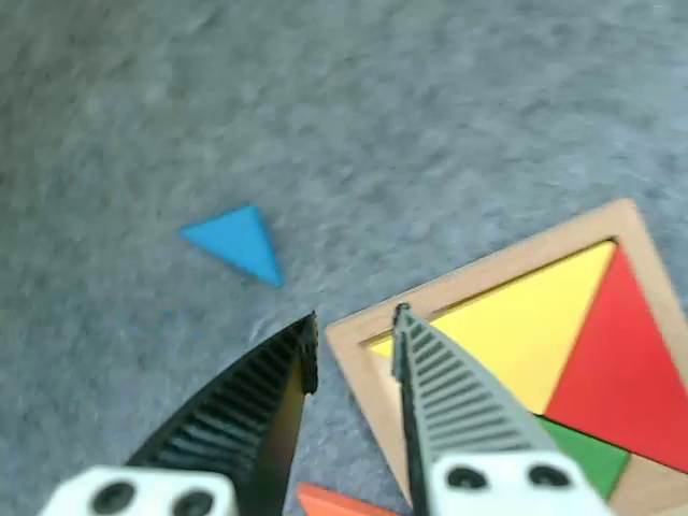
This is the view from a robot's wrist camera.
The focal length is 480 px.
### I want to know how far the point at (436, 344) is from the camera. Give it in cm.
11.1

### Let me know whether the point at (420, 141) is farther from the camera than 10 cm.
yes

### What's the range from the camera to the point at (347, 267)? Give it in cm.
19.7

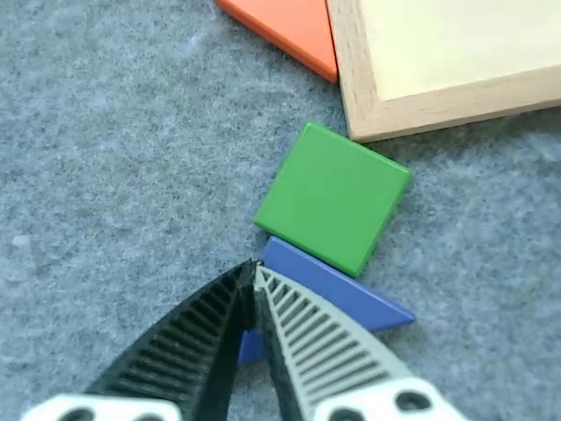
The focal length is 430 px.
### I want to know how far the point at (499, 156) is from the camera. Give it in cm.
13.0

### Let me know whether the point at (105, 18) is farther from the camera than 9.1 cm.
yes

### What's the range from the camera to the point at (461, 215)? Give it in cm.
13.0

